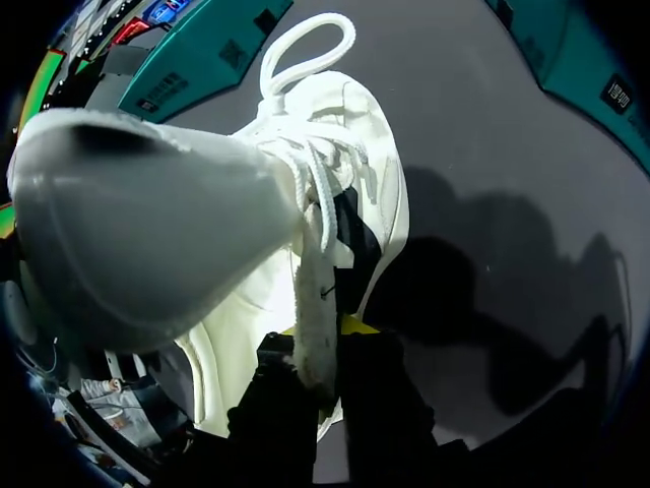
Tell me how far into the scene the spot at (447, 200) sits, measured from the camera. 13.9 centimeters
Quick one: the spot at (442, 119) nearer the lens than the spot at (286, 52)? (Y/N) Y
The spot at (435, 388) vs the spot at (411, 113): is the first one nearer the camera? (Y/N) Y
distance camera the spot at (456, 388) 11.6 centimeters
